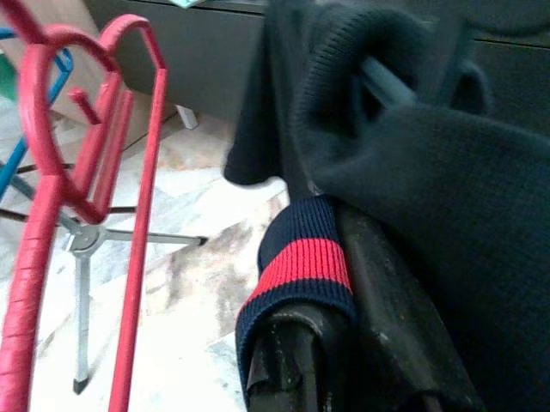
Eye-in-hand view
Between pixel (x=152, y=167) and pixel (x=357, y=37), the nearer to the camera turns out to be pixel (x=357, y=37).
The distance from the camera to pixel (x=290, y=261) comes out to 0.062 m.
Pixel (x=102, y=208) appears at a camera distance of 0.160 m.
The straight-line distance between pixel (x=286, y=286) and pixel (x=152, y=167) is 0.163 m.
Between pixel (x=463, y=293) and pixel (x=100, y=287), the one lying at greater depth is pixel (x=100, y=287).
The range from the camera to pixel (x=286, y=286) is 0.057 m.
